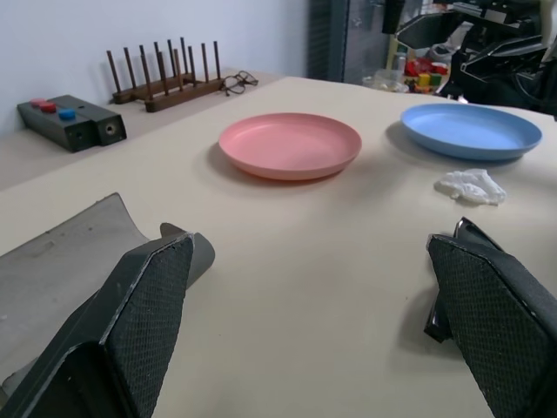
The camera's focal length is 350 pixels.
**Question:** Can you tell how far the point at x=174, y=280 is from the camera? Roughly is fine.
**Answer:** 0.09 m.

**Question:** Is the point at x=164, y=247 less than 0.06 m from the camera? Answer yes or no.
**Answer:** No.

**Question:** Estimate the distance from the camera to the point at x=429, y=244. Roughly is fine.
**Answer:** 0.10 m.

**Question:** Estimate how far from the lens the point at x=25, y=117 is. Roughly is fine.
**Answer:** 0.56 m.

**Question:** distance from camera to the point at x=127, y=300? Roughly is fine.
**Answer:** 0.06 m.

